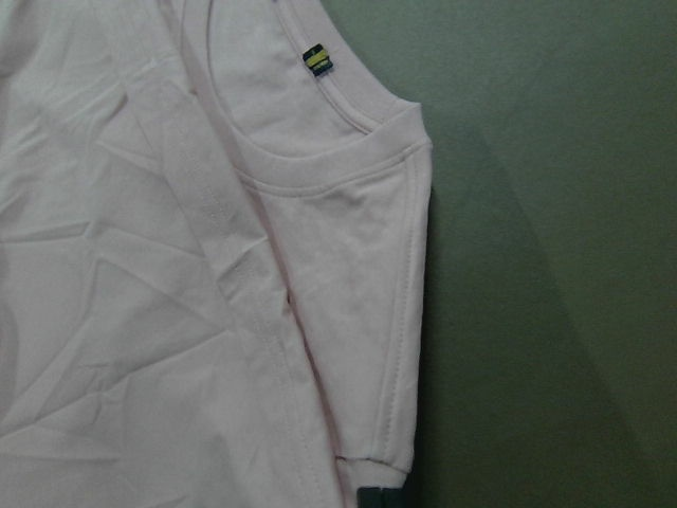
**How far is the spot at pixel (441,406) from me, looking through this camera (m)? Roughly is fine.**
Approximately 0.22 m

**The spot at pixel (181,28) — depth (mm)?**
Approximately 274 mm

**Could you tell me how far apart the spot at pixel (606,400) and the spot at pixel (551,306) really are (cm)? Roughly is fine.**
Approximately 4 cm

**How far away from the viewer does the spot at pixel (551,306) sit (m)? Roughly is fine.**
Approximately 0.22 m

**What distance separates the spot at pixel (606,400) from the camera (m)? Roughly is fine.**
Approximately 0.21 m

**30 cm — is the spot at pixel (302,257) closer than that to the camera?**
Yes

